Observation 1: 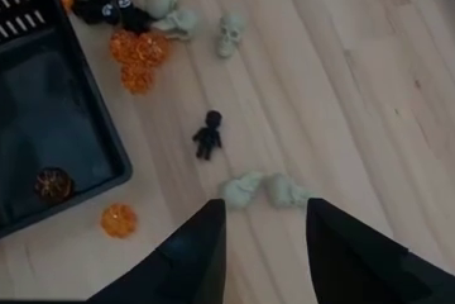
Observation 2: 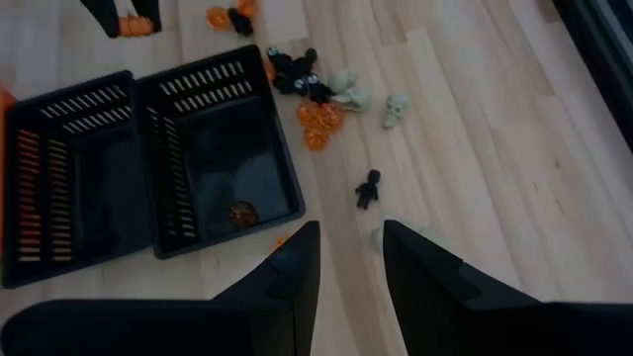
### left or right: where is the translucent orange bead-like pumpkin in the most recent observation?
left

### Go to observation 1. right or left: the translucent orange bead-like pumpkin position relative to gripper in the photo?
left

